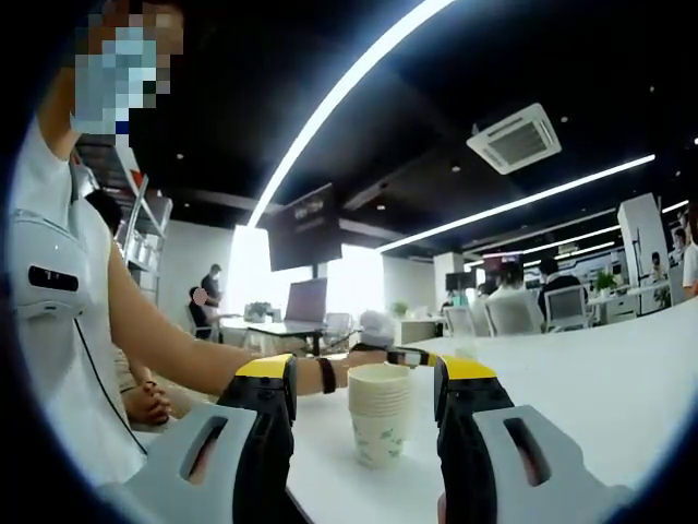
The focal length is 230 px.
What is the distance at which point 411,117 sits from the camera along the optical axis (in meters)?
2.454

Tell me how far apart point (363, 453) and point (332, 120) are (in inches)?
119.41

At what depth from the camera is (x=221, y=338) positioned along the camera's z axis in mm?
2376

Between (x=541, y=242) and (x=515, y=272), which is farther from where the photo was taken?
(x=541, y=242)

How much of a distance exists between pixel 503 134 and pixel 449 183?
1795 millimetres

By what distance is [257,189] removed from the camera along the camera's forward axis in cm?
376.2

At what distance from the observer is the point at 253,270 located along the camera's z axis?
4786 mm

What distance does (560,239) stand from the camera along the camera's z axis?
4776 millimetres

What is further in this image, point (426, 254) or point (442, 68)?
point (426, 254)

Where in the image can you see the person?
(65, 328)

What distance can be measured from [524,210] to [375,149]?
12.612ft

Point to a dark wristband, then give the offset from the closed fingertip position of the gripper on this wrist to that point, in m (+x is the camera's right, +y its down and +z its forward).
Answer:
(326, 374), offset (-0.075, 0.165, 0.254)

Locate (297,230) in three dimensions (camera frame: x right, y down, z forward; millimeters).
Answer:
(-351, -133, 1232)

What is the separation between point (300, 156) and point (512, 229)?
5.667 m

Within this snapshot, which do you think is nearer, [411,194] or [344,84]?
[344,84]

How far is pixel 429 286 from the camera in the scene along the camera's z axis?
23.319ft

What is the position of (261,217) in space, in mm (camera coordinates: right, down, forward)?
(-2174, -812, 4655)

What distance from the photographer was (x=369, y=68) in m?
1.388

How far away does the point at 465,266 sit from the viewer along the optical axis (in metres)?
6.713
